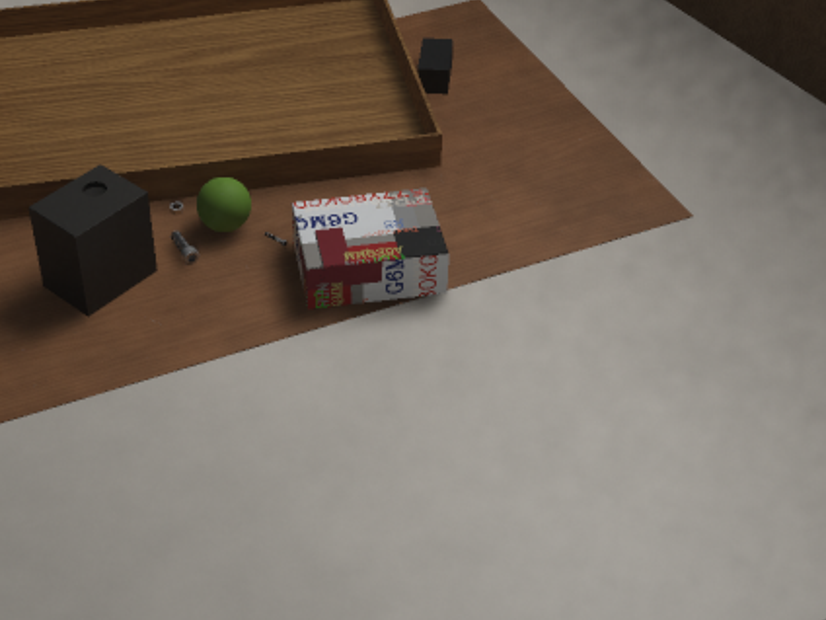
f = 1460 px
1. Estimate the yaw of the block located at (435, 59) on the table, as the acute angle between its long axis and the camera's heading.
4°.
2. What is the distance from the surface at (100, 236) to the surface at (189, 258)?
8.8 centimetres.
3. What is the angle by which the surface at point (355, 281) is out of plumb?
0°.
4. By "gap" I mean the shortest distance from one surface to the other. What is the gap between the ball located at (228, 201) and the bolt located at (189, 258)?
1.8 centimetres.
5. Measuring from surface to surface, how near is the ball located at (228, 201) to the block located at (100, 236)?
4.8 centimetres.
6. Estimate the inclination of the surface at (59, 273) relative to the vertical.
0°.
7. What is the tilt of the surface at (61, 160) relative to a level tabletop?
0°.
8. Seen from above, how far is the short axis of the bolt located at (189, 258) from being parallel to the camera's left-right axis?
32°.
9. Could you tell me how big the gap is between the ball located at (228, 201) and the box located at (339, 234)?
3.4 centimetres.
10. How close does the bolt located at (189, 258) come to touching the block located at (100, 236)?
1.9 centimetres.
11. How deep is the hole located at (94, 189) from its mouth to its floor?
0.4 centimetres.
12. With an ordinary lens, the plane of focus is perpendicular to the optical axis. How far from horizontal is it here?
48°.
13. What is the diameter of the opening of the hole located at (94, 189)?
1.7 centimetres.
